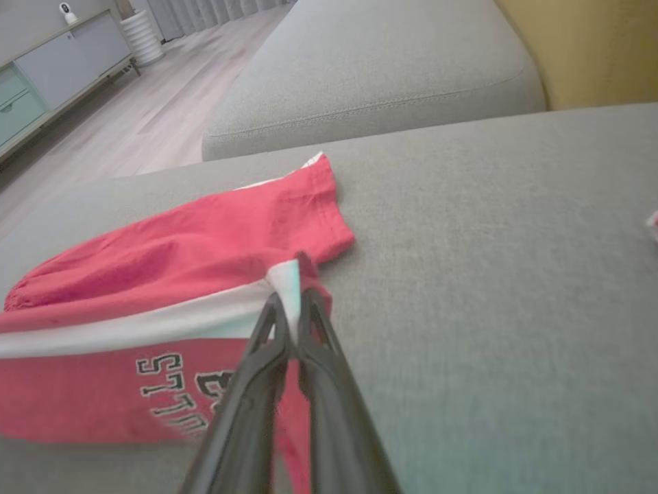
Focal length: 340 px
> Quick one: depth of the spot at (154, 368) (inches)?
5.6 inches
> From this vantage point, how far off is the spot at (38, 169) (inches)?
69.5 inches
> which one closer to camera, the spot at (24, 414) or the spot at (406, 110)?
The spot at (24, 414)
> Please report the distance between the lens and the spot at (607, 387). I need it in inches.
6.1 inches
